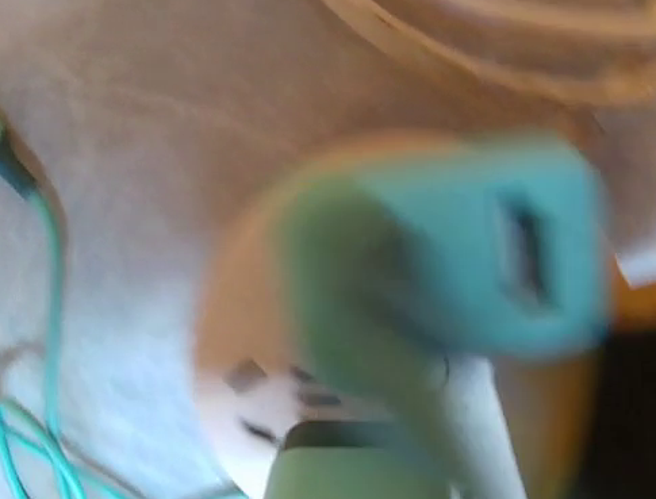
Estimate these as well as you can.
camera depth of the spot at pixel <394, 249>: 6.4cm
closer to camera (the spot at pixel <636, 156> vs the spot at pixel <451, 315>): the spot at pixel <451, 315>
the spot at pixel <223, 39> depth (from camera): 12.9cm
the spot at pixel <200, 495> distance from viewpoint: 15.9cm
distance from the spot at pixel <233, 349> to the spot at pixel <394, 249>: 6.1cm
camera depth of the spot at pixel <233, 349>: 11.5cm
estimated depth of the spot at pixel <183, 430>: 15.3cm
